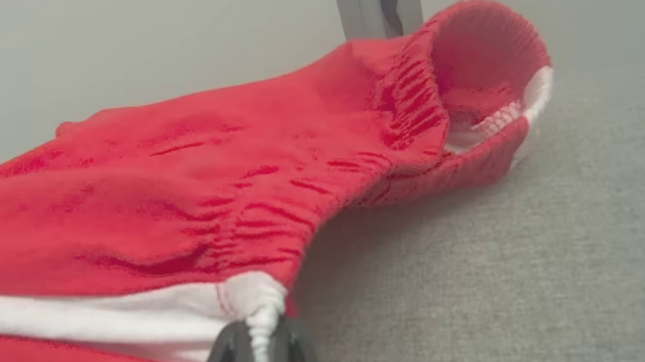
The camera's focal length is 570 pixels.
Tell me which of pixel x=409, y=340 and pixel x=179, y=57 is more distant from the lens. pixel x=179, y=57
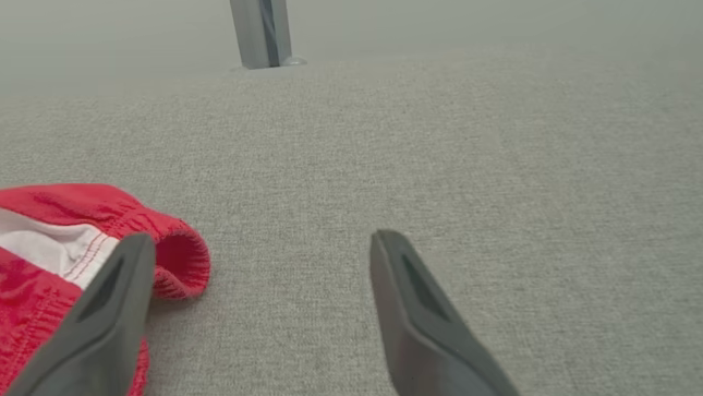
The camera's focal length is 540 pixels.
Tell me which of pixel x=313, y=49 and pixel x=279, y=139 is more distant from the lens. pixel x=313, y=49
